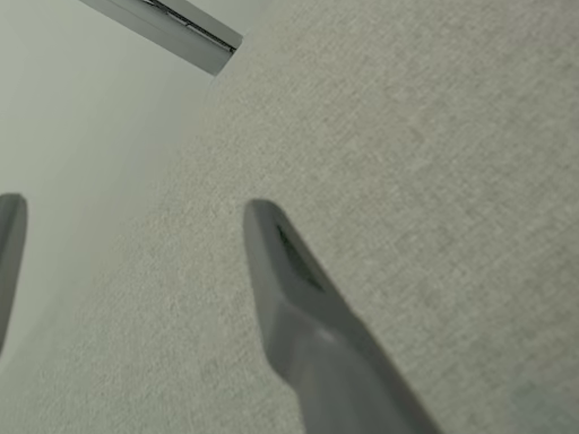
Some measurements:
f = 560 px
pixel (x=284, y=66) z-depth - 32.1 cm
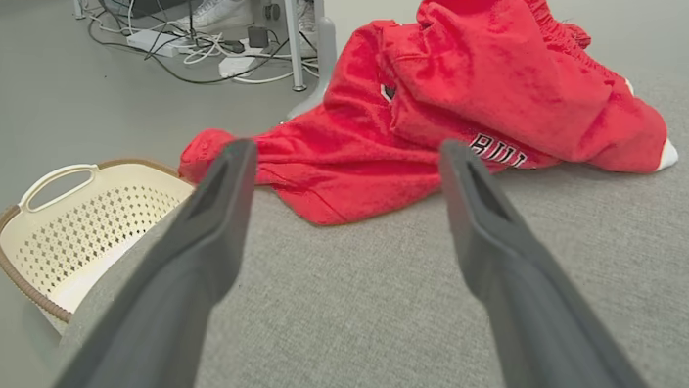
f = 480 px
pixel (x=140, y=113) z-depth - 132.7 cm
